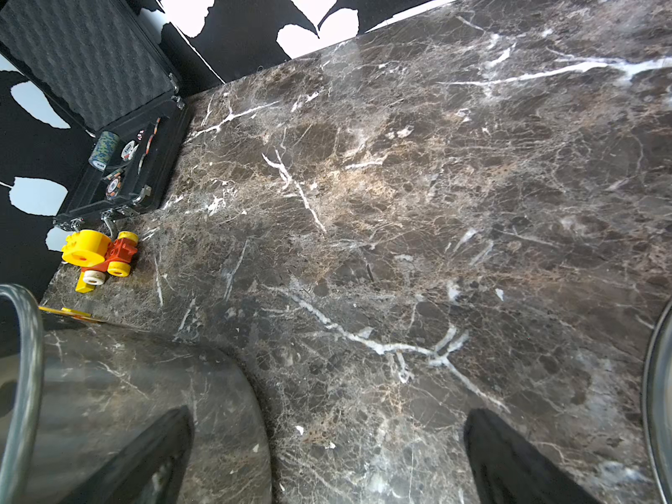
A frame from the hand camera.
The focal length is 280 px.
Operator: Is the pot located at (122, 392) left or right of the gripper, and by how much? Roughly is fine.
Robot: Should be 5 in to the left.
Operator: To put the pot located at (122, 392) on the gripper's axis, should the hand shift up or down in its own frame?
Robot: The gripper should go down.
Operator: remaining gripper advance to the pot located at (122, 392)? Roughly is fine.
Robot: The pot located at (122, 392): 2 in.
